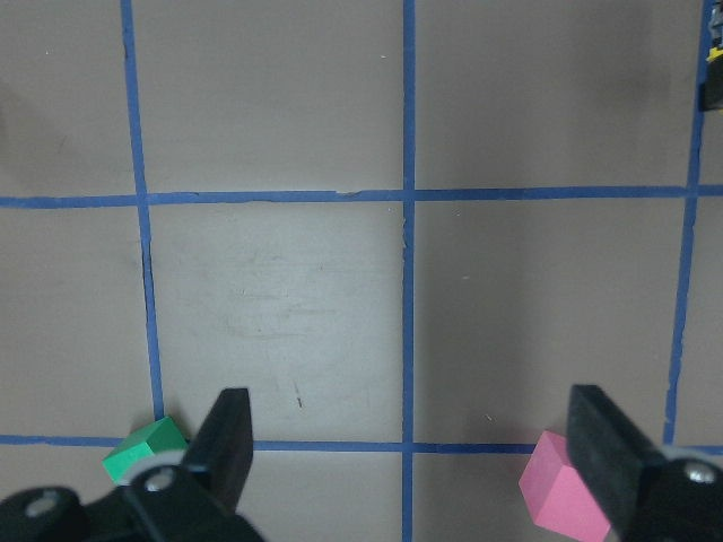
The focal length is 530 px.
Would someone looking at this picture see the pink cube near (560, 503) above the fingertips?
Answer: No.
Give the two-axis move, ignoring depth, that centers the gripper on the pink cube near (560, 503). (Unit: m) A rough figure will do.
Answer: 0.14 meters to the right and 0.21 meters down should do it.
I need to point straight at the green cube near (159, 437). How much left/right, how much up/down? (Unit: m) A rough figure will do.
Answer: 0.21 meters to the left and 0.18 meters down should do it.
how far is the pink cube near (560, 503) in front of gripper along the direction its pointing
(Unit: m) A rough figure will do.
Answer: Looks like 0.24 meters.
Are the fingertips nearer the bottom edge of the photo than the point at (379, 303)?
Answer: Yes.
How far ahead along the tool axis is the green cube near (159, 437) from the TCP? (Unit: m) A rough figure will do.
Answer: Something like 0.29 meters.
